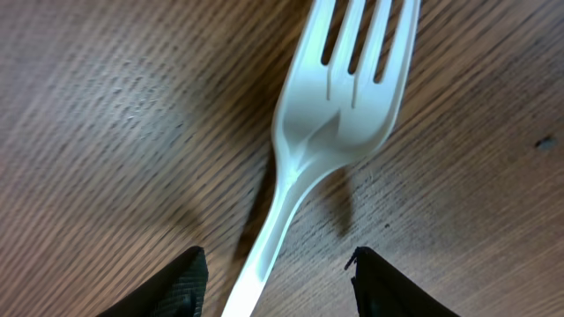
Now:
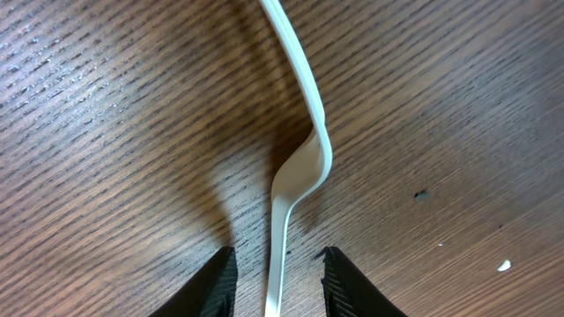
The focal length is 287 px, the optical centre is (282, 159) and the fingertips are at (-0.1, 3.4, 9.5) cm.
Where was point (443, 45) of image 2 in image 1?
out of view
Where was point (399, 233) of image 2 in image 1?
[519, 192]
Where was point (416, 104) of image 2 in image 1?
[524, 33]
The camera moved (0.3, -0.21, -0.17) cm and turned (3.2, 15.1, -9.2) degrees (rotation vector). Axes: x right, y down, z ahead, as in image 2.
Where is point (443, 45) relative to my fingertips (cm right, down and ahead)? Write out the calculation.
Match in image 1: out of view, so can't triangulate
Depth ≈ 8.8 cm
Right of the camera = (x - centre x) * depth / focal length = (443 - 282) * 8.8 / 287 = 4.9 cm
Down from the camera = (y - centre y) * depth / focal length = (45 - 159) * 8.8 / 287 = -3.5 cm
Offset = (right, down, depth) - fingertips = (4.9, -3.5, 8.8) - (-0.1, 3.4, 9.5) = (5.0, -6.9, -0.7) cm
Is that point where the fingertips would close? no
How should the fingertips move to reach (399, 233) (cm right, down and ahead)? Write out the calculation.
Match in image 1: (519, 192)
Lens distortion: small
Corrected for the turn = (519, 192) rotated by (-3.2, -15.1, 9.2) degrees = (407, 229)
Parallax in x = 407 - 399 = 8 px, too small to triangulate
Depth ≈ 12.1 cm
Right of the camera = (x - centre x) * depth / focal length = (399 - 282) * 12.1 / 287 = 4.9 cm
Down from the camera = (y - centre y) * depth / focal length = (233 - 159) * 12.1 / 287 = 3.1 cm
Offset = (right, down, depth) - fingertips = (4.9, 3.1, 12.1) - (-0.1, 3.4, 9.5) = (5.0, -0.3, 2.6) cm
Is that point where the fingertips would close? no
